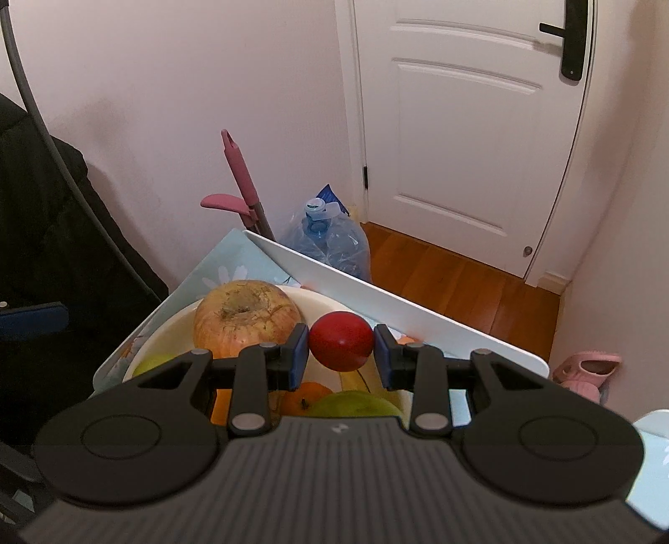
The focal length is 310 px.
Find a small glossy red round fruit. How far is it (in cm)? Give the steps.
Location: (340, 339)
Edges: (312, 326), (369, 354)
Apparent size = √((369 - 312)² + (354 - 326)²) = 64 px
True size ≈ 2.9 cm
Depth = focal length × true size / apparent size = 310 × 2.9 / 64 = 14.0 cm
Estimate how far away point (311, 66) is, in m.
0.870
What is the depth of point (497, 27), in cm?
61.5
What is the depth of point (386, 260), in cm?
132.6
